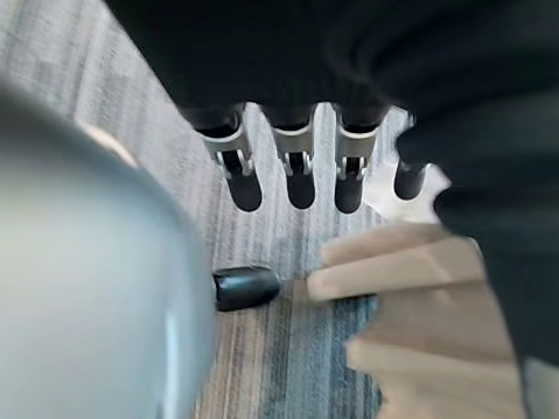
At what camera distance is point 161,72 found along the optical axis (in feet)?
0.29

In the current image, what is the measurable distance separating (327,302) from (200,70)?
56.3 cm

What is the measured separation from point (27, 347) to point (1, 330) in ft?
0.04

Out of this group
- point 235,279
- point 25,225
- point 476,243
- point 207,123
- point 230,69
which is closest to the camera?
point 476,243

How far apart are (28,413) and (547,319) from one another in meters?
0.17

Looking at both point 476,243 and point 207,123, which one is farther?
point 207,123

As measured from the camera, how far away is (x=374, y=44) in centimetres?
6.2

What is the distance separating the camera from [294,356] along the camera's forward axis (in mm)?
587

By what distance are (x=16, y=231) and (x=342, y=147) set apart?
0.445ft

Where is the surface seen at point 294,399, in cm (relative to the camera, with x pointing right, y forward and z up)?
(2.6, 57.4, -31.8)

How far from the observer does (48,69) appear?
0.63 m

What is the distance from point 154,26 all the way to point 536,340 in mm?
95

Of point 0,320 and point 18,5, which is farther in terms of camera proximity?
point 18,5

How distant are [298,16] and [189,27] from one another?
22mm

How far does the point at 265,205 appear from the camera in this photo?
625 mm

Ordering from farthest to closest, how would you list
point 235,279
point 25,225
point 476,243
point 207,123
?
1. point 235,279
2. point 25,225
3. point 207,123
4. point 476,243

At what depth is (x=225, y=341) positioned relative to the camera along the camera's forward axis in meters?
0.57

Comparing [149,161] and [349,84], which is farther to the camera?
[149,161]

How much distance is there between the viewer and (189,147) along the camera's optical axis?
0.63 m

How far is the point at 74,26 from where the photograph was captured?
2.152 ft

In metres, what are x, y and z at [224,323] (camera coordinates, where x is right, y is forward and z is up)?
(-0.088, 0.576, -0.187)

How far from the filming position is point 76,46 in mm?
648

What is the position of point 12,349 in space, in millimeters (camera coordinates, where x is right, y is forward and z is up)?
(-95, 135, -51)
